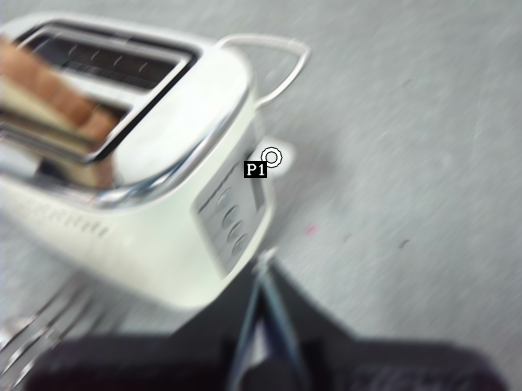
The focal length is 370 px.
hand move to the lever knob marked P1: right: 3 mm, up: 1 mm and forward: 144 mm
